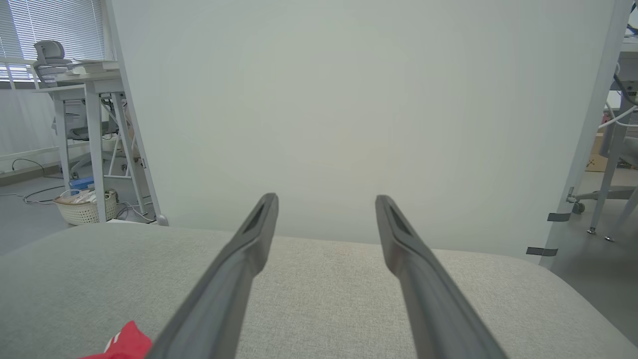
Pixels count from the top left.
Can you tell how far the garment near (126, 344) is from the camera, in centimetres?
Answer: Approx. 25 centimetres.
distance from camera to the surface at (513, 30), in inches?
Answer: Approx. 18 inches.
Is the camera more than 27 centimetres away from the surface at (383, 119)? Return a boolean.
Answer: True
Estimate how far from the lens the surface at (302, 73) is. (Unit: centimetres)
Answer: Approx. 60 centimetres.
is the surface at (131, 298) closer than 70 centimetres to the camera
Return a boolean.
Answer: True
